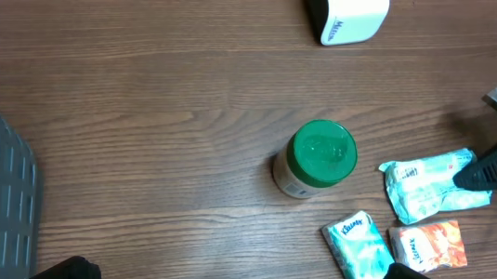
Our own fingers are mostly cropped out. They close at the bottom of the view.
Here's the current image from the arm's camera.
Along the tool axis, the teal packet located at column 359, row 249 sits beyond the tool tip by 0.183 meters.
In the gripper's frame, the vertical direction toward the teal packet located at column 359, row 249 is down.
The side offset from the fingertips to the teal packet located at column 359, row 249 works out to 0.131 meters right.
